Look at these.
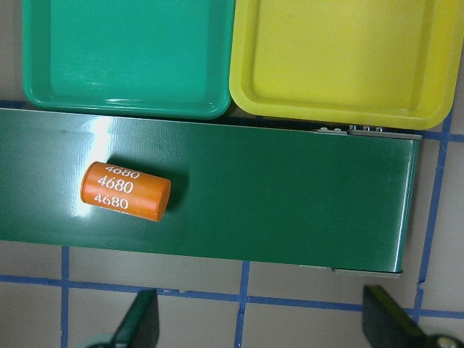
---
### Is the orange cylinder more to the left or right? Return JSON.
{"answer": "left"}

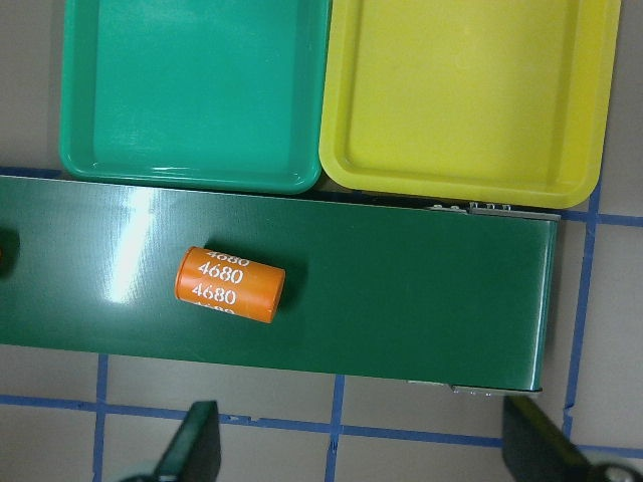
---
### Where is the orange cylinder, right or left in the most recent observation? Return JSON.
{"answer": "left"}

